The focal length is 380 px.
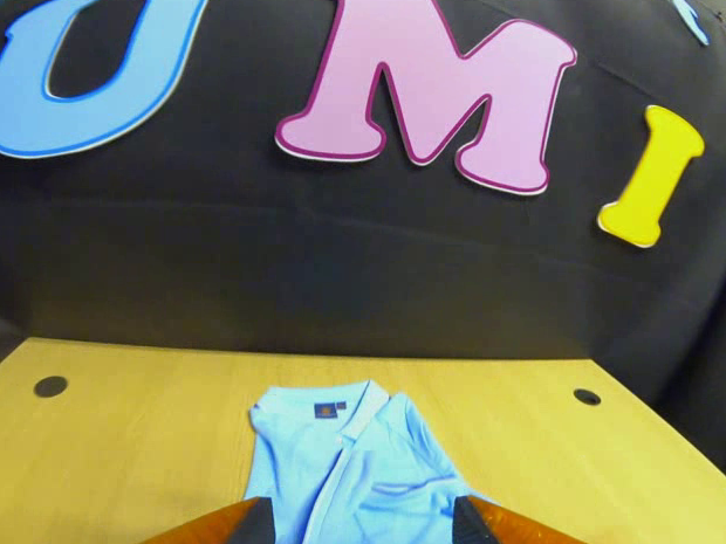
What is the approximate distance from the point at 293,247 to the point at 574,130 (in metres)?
0.42

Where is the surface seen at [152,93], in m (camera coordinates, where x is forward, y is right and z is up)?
(0.308, -0.217, 0.226)

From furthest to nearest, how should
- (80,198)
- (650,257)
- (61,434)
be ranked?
1. (650,257)
2. (80,198)
3. (61,434)

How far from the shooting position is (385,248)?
1.536ft

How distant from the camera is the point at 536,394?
50.5 cm

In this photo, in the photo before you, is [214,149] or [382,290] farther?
[382,290]

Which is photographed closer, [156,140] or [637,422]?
[156,140]

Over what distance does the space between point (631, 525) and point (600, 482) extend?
0.08m

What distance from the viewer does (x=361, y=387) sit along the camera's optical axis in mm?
467

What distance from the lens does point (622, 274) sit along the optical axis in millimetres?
555

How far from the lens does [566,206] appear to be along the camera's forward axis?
1.577 ft

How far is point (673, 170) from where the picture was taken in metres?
0.47

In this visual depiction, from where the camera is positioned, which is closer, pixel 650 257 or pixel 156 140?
pixel 156 140

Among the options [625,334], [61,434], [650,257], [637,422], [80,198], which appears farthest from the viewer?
[625,334]

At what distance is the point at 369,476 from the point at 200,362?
1.016 ft

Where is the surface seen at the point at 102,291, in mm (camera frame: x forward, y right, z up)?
(427, -354, -12)

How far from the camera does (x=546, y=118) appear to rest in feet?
1.36

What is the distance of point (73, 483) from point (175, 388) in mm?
204

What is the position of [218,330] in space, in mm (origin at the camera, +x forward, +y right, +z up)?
(498, -203, -86)

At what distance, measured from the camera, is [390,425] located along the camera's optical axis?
0.39m

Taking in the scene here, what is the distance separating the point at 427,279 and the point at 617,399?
0.41 meters

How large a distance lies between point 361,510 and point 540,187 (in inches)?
18.75

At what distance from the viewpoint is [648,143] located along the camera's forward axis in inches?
17.64
